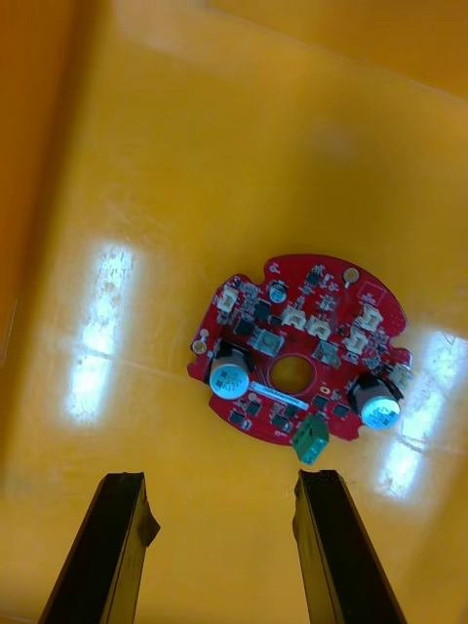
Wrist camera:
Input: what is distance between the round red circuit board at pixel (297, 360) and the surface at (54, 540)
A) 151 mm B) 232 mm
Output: A)
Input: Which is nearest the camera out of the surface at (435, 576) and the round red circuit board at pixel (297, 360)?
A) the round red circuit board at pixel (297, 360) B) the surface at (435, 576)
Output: A)
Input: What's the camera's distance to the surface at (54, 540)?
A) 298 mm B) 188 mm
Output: B)
